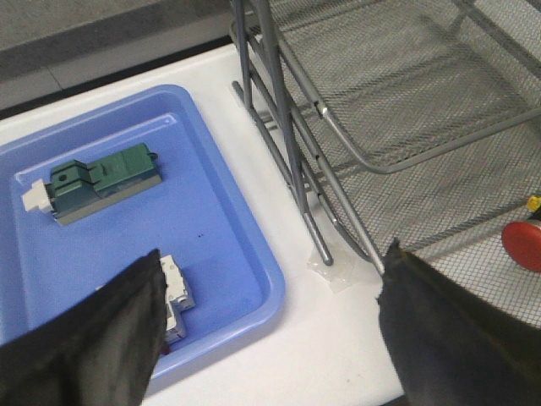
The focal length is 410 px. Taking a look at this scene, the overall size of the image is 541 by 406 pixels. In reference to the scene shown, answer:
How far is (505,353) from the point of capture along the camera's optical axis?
66mm

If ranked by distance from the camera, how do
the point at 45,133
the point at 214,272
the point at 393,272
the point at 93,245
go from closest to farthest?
the point at 393,272 → the point at 214,272 → the point at 93,245 → the point at 45,133

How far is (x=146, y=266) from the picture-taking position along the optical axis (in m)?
0.101

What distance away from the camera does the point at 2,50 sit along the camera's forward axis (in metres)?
0.490

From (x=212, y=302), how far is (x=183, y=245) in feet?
0.228

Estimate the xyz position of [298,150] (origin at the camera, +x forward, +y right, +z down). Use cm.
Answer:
(37.4, 2.5, -3.0)

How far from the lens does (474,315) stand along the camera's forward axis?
0.249 feet

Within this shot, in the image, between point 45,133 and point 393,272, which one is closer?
point 393,272

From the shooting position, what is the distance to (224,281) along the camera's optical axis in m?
0.407

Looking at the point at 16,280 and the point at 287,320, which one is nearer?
the point at 287,320

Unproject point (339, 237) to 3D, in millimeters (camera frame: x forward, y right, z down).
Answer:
(424, 70, 54)

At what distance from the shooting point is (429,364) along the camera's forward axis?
88 millimetres

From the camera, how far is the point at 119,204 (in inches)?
18.40

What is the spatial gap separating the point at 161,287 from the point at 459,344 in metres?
0.070

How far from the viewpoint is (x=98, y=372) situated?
2.95 inches

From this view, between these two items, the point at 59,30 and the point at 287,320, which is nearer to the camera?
the point at 287,320

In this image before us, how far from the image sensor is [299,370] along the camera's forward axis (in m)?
0.360

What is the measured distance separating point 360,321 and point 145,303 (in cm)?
31.8

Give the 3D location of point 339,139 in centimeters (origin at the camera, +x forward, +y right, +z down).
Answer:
(27.0, 4.4, -2.9)

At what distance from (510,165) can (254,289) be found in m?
0.293

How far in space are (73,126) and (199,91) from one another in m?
0.163

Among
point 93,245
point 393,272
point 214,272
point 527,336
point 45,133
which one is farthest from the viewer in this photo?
point 45,133

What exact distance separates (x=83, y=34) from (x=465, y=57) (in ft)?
1.474
